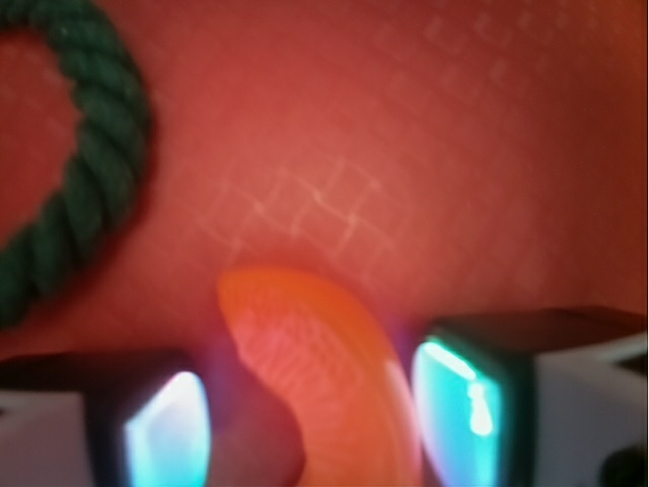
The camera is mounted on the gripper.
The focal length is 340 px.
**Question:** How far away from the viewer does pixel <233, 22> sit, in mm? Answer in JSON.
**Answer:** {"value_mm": 67}

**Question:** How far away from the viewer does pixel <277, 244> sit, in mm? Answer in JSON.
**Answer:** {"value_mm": 64}

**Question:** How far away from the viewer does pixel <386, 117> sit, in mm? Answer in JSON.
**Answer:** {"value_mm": 67}

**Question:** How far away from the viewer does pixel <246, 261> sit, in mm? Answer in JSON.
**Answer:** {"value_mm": 64}

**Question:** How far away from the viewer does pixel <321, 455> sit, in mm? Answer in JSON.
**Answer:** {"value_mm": 53}

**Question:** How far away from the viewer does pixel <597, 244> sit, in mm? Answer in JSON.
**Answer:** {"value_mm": 68}

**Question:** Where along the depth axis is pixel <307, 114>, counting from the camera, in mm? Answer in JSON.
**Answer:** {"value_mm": 66}

